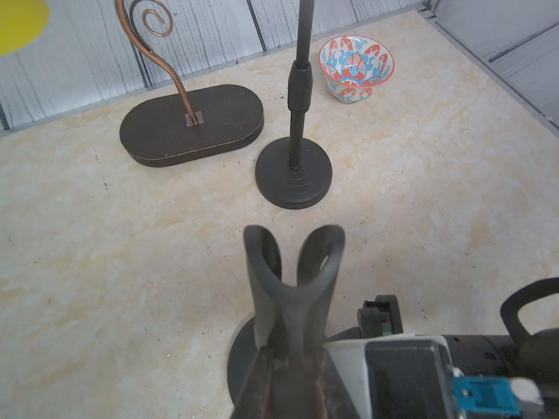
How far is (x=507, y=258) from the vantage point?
0.297 metres

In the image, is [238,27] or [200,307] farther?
[238,27]

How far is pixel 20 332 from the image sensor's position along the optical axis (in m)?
0.266

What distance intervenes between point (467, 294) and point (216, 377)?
1.016 feet

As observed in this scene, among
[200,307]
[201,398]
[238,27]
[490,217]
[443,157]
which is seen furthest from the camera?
[238,27]

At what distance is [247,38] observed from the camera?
0.475 meters

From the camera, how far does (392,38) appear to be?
1.647ft

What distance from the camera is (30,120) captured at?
40.5 cm

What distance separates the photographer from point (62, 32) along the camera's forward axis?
36.0cm

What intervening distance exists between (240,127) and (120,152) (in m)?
0.189

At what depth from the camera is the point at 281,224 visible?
0.320m

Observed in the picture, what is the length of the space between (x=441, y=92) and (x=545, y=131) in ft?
0.581

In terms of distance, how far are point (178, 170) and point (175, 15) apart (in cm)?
24.8

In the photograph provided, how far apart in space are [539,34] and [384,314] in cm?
61.8

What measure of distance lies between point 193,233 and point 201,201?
1.74 inches

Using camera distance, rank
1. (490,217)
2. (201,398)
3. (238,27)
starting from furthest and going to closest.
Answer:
(238,27) → (490,217) → (201,398)

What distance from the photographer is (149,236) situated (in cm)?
31.4

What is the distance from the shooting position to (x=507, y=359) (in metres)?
0.130

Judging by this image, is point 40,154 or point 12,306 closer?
point 12,306

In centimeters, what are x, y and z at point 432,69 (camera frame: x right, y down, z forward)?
(29.7, -25.3, 46.0)

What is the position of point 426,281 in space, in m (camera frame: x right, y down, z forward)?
(0.185, 0.085, 0.286)

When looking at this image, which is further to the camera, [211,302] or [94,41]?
[94,41]

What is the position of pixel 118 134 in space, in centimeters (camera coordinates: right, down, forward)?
(-25.7, -11.1, 39.0)
